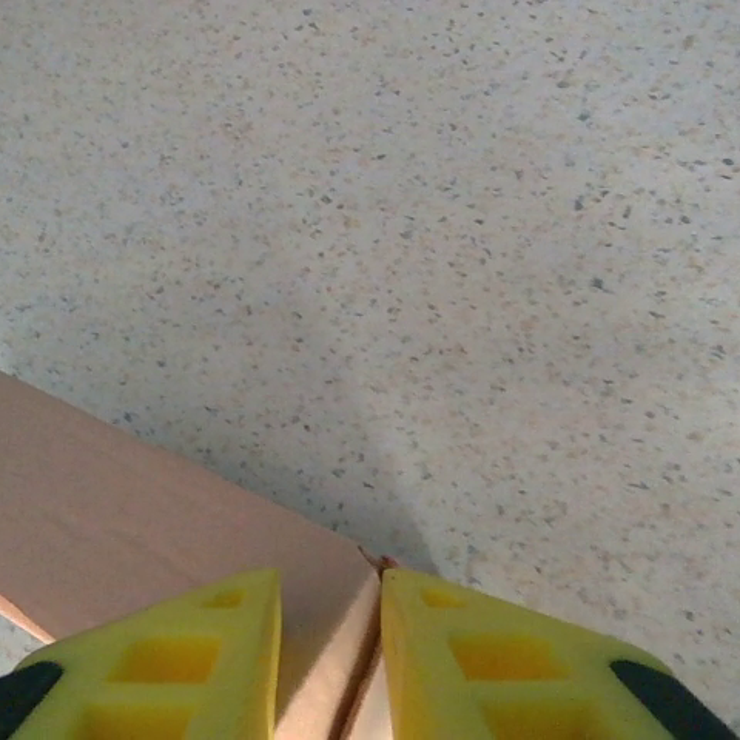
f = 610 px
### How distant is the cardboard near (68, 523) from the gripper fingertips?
62 mm

